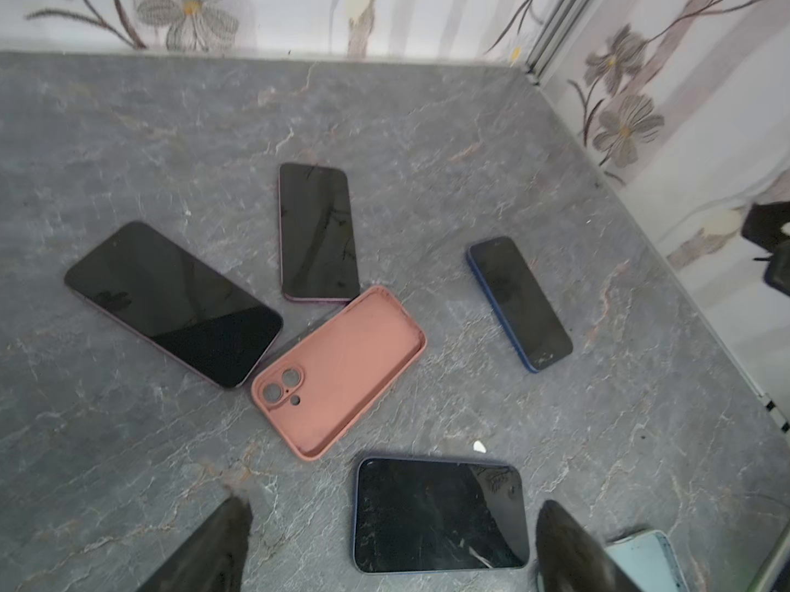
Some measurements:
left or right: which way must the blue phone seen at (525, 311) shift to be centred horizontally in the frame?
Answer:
Left.
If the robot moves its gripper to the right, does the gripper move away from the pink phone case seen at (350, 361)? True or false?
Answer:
True.
